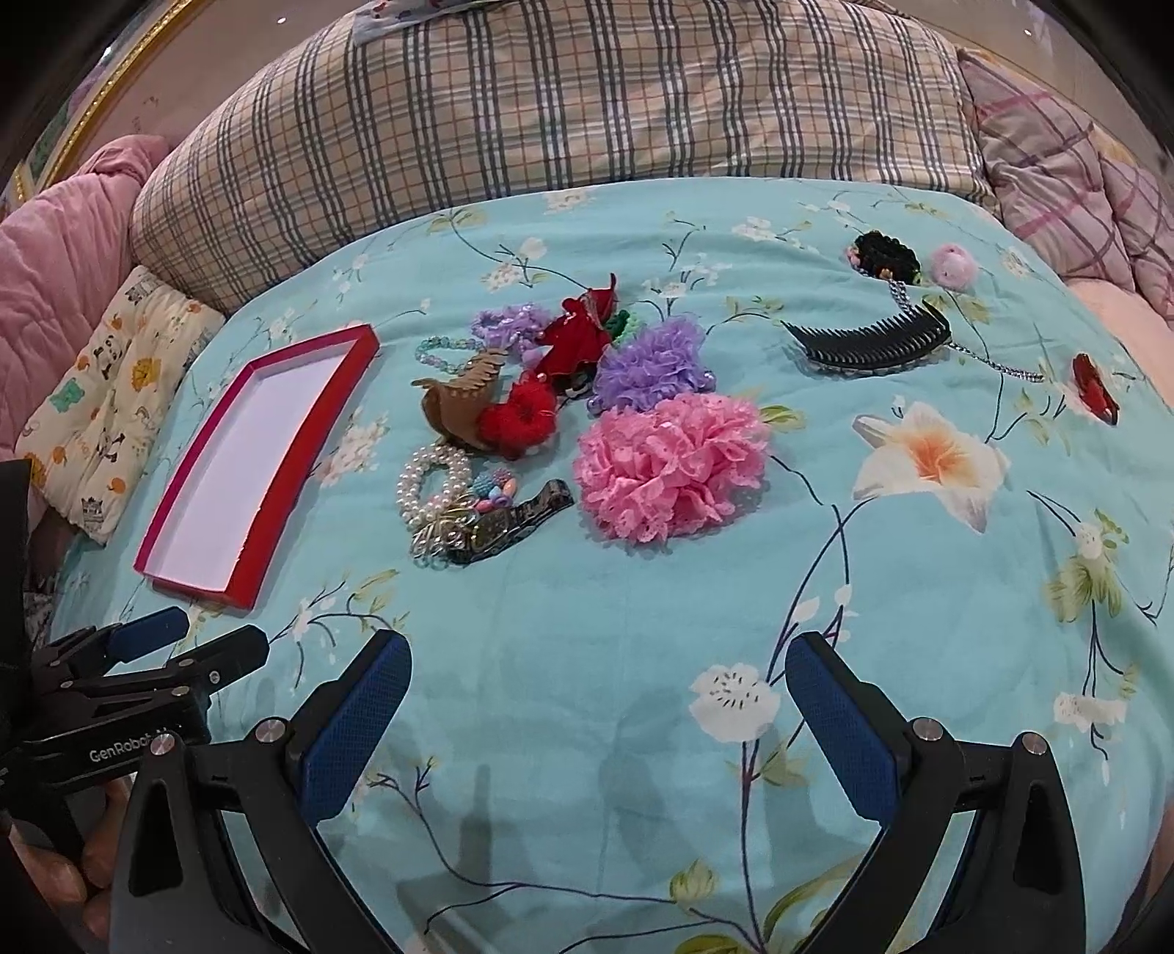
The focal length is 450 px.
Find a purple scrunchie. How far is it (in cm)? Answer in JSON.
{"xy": [658, 365], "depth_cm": 24.7}
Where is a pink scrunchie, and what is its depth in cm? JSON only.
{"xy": [662, 472], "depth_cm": 18.8}
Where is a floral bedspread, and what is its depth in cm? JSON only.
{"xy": [560, 789], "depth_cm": 14.5}
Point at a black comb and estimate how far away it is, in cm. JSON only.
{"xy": [894, 343], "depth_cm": 24.2}
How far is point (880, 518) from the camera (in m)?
0.167
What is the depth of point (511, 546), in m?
0.241
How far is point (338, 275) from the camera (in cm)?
46.0
